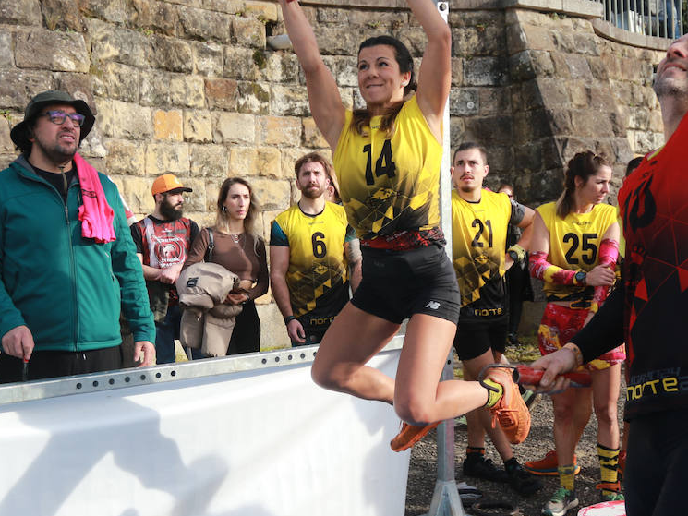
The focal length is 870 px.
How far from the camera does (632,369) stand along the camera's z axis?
230 centimetres

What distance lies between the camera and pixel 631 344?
2.33m

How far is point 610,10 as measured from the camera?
15.6 metres

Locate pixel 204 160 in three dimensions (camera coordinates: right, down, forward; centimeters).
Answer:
(-167, -117, 1052)

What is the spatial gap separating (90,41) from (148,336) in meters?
5.88

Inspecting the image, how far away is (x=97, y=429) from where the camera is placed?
3567 millimetres

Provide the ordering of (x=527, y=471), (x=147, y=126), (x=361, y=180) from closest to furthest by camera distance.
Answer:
1. (x=361, y=180)
2. (x=527, y=471)
3. (x=147, y=126)

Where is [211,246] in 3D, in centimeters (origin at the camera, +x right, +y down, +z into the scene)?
(-95, -8, 628)

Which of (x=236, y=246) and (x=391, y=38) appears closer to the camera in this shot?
(x=391, y=38)

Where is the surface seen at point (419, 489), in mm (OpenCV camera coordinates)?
(475, 1453, 5419)

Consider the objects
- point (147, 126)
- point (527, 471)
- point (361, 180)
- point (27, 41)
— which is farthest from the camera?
point (147, 126)

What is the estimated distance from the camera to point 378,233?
3.57m

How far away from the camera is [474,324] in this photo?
5.42 meters

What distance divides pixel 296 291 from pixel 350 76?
6.42 meters

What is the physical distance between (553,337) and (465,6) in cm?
844

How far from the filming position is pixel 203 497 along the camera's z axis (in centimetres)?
390

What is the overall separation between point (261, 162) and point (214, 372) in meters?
7.23

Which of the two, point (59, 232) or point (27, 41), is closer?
point (59, 232)

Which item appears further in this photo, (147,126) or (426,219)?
(147,126)

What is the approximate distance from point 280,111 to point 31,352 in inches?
301

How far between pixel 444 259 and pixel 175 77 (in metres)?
7.43

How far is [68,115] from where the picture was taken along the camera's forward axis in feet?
13.7

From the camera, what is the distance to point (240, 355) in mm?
4024
